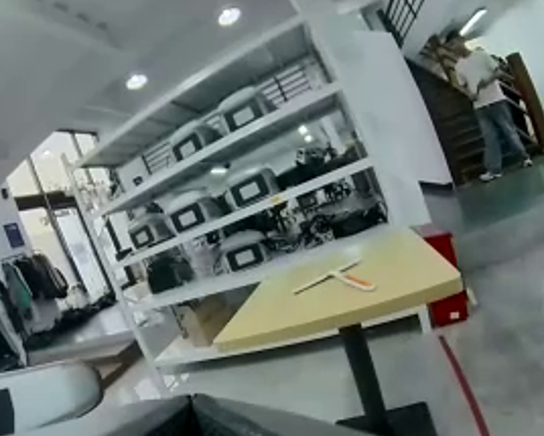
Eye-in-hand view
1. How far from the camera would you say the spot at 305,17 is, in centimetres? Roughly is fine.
Looks like 153 centimetres.
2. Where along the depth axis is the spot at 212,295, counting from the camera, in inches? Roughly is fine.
The spot at 212,295 sits about 87 inches away.
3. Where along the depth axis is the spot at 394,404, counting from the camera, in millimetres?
The spot at 394,404 sits about 1204 millimetres away.
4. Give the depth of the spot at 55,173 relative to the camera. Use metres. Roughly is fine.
It's roughly 5.31 metres from the lens.
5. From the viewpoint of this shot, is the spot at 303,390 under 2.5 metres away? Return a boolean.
True
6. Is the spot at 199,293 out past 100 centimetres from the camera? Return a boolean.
True
